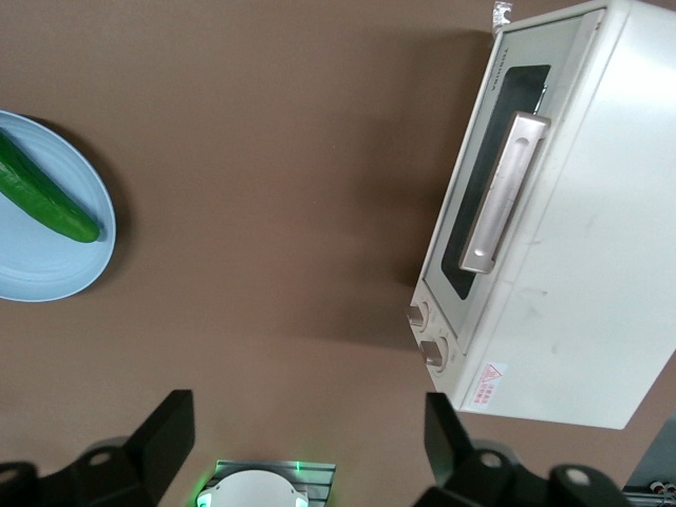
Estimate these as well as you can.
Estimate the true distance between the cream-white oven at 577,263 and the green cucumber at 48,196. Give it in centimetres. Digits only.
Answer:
53.0
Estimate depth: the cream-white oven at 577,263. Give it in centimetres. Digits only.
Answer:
33.4
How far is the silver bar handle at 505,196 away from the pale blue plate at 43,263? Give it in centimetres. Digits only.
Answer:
52.9
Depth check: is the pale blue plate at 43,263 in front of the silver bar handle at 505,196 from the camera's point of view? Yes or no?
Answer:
no
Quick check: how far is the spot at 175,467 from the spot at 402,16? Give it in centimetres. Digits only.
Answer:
46.1
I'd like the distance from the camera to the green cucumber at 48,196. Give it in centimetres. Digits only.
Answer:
43.8
